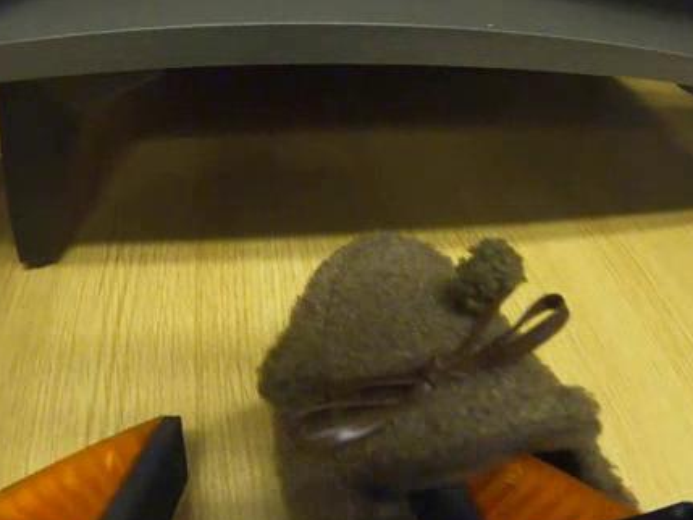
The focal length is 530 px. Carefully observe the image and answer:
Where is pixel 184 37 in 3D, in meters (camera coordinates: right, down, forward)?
(-0.048, -0.075, 0.136)

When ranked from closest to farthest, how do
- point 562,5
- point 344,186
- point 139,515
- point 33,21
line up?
point 139,515 → point 33,21 → point 562,5 → point 344,186

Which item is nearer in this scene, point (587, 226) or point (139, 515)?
point (139, 515)

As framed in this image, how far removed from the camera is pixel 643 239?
0.26m

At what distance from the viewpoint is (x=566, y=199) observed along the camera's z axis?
0.916ft

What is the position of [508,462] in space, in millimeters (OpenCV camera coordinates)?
(41, 58, 117)

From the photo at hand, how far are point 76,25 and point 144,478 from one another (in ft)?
0.50

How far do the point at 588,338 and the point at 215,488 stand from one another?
16.7 centimetres

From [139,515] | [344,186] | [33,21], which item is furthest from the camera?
[344,186]

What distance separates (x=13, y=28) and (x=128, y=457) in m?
0.16

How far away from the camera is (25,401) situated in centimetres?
16.7

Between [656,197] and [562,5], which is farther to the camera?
[656,197]

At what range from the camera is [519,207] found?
0.27 meters

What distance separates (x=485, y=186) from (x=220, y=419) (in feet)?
0.64

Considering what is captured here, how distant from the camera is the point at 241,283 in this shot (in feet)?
0.72

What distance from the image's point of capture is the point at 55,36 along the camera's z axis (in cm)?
12.7

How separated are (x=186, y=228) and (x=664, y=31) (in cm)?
26.0

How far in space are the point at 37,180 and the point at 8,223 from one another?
5.3 centimetres

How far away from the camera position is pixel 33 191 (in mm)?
198

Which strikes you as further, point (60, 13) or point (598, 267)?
point (598, 267)

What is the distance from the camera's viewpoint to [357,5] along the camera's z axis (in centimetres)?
16.0

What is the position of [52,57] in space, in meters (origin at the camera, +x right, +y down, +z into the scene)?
(-0.091, -0.070, 0.131)

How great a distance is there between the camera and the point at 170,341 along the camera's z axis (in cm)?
19.6
